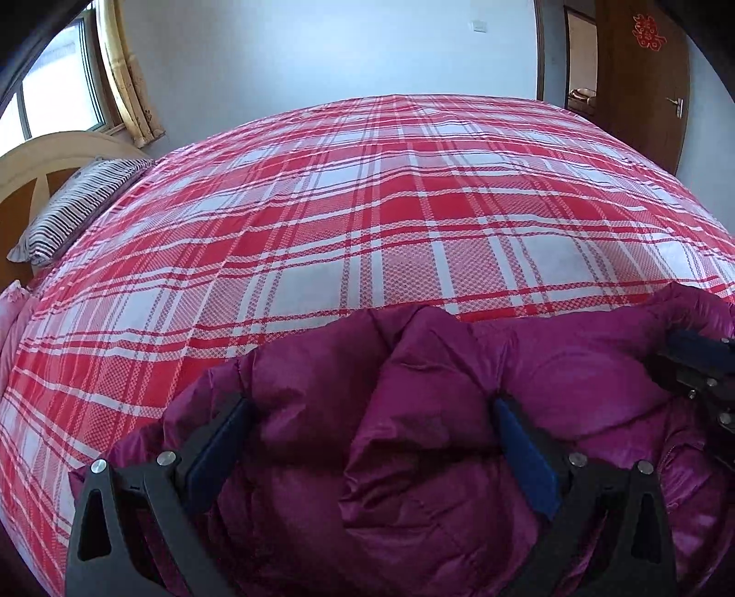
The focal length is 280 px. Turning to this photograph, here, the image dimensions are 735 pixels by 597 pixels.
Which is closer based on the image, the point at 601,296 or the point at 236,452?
the point at 236,452

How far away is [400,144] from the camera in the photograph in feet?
1.026

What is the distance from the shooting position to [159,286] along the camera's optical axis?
19.3 centimetres

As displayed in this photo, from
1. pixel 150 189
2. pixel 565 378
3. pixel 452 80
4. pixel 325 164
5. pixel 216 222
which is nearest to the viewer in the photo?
pixel 565 378

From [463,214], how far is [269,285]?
0.144 meters

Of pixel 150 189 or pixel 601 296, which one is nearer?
pixel 601 296

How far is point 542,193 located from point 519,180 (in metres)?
0.028

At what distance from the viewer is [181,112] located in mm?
1252

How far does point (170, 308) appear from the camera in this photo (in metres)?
0.176

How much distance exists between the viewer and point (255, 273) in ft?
0.612

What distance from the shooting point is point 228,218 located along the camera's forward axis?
0.815 ft

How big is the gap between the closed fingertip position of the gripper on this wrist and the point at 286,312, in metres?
0.067

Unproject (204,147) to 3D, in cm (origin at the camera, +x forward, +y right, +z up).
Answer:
(65.5, -52.1, 52.8)

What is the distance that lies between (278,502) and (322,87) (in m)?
1.969

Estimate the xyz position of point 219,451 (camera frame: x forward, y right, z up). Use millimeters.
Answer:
(73, -48, -43)

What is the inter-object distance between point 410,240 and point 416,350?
0.098 meters

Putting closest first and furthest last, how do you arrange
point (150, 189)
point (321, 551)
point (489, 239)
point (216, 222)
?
1. point (321, 551)
2. point (489, 239)
3. point (216, 222)
4. point (150, 189)

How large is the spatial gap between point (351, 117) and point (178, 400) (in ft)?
1.954

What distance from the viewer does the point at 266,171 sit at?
0.320 meters

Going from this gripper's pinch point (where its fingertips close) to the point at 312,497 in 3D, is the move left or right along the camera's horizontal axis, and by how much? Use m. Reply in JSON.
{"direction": "left", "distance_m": 0.020}

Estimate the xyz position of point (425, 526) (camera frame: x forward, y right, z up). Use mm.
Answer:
(69, 17, -65)

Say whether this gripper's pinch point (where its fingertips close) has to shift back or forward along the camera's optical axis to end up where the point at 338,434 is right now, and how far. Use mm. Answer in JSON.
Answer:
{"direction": "back", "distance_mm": 40}

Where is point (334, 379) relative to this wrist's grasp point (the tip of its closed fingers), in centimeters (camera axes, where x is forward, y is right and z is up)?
(-3.2, -1.3, 1.2)

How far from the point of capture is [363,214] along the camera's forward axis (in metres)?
0.208

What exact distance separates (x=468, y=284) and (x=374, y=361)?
0.076 metres

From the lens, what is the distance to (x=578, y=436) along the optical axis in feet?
0.265

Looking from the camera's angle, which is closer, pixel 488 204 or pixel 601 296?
pixel 601 296
